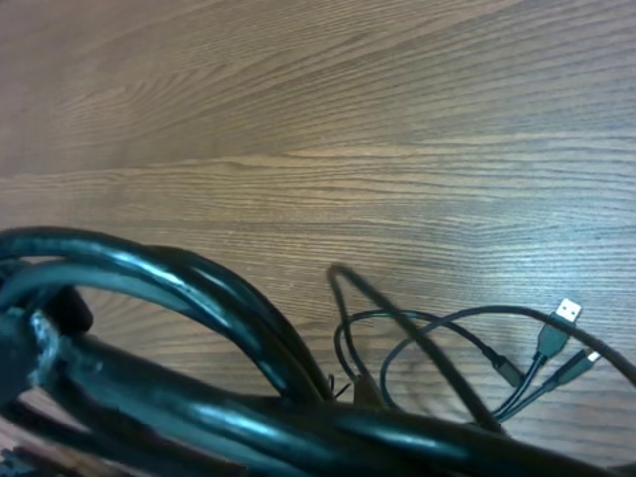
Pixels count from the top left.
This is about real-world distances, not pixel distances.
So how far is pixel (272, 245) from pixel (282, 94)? 16.4 centimeters.
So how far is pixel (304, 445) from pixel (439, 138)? 33.7 centimeters.
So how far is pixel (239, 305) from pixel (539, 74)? 34.4 centimeters.
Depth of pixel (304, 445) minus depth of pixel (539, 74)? -26.3 centimeters.
